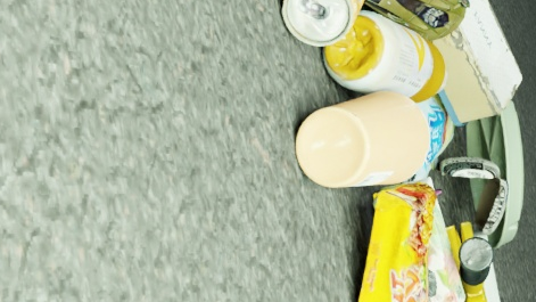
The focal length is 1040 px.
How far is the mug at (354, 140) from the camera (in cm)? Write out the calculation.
Endpoints: (295, 139), (430, 139)
Physical span: about 10.5 cm
Apparent span = 430 - 295 = 135 px
Distance = focal length * physical span / apparent span = 1040 * 10.5 / 135 = 80.9 cm
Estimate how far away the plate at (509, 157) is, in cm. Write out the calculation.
Endpoints: (491, 117), (505, 244)
Physical span: about 15.8 cm
Apparent span = sqrt((505 - 491)^2 + (244 - 117)^2) = 128 px
Distance = focal length * physical span / apparent span = 1040 * 15.8 / 128 = 128.4 cm
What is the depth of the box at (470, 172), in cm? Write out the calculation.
Endpoints: (448, 158), (489, 236)
Physical span: about 9.9 cm
Apparent span = sqrt((489 - 448)^2 + (236 - 158)^2) = 88 px
Distance = focal length * physical span / apparent span = 1040 * 9.9 / 88 = 117.0 cm
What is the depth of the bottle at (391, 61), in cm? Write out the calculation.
Endpoints: (327, 45), (431, 97)
Physical span: about 10.5 cm
Apparent span = sqrt((431 - 327)^2 + (97 - 45)^2) = 116 px
Distance = focal length * physical span / apparent span = 1040 * 10.5 / 116 = 94.1 cm
